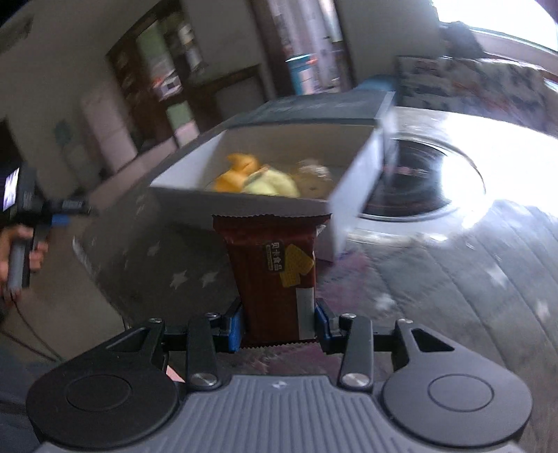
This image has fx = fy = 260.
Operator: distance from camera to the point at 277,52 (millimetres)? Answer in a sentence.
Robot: The range from the camera to the point at 277,52 is 2081 millimetres.
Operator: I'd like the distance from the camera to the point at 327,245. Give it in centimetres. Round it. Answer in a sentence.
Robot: The point at 327,245 is at a depth of 26 centimetres.
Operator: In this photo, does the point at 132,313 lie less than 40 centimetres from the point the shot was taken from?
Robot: yes
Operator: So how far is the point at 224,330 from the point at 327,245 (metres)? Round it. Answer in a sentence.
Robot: The vector from the point at 224,330 to the point at 327,245 has a length of 0.18 metres.
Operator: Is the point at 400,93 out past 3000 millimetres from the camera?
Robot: no
